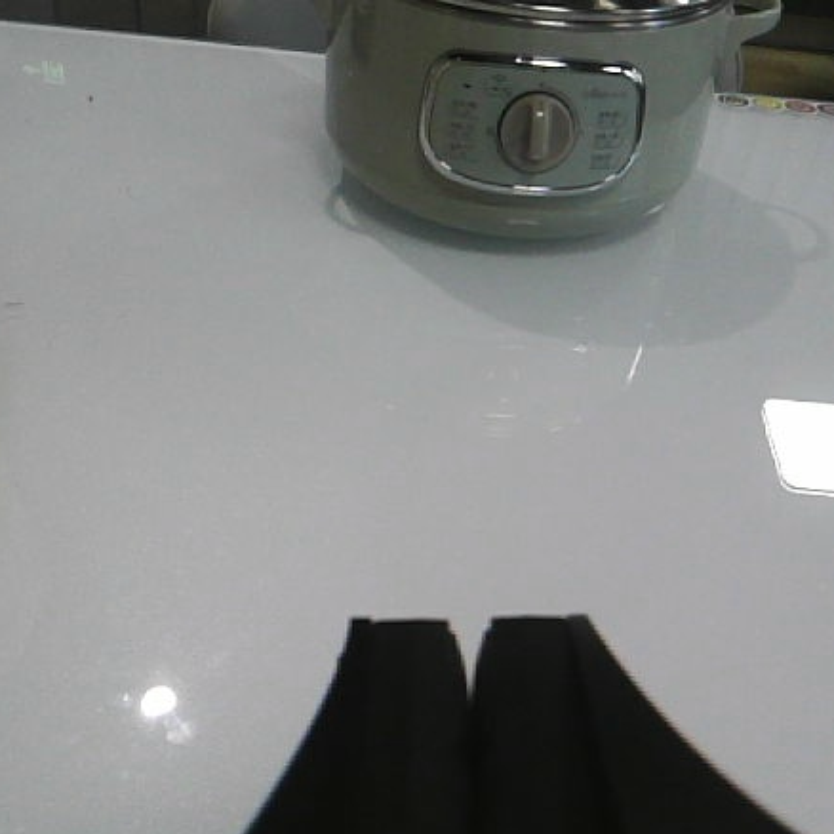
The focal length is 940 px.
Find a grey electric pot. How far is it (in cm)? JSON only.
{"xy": [497, 119], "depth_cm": 50.1}
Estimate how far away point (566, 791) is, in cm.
9.0
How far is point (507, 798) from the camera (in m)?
0.090
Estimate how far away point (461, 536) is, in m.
0.391
